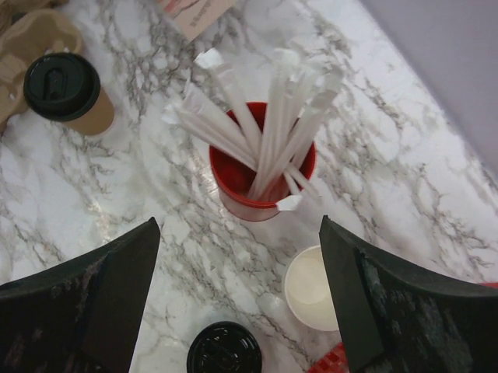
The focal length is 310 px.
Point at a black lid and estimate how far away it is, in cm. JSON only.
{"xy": [226, 347], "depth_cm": 36.9}
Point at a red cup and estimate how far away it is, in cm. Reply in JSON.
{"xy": [234, 178], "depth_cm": 42.1}
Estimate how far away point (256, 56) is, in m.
0.492
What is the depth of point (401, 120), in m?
0.477
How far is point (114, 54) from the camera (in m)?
0.484
